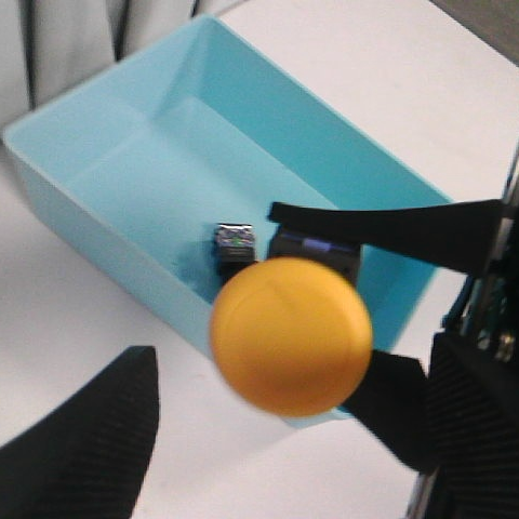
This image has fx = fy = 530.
Q1. Which one is more distant from the lens: the turquoise box or the yellow button?
A1. The turquoise box.

Q2. Check whether the width of the yellow button is under 2 inches. (Y/N)
A2. Y.

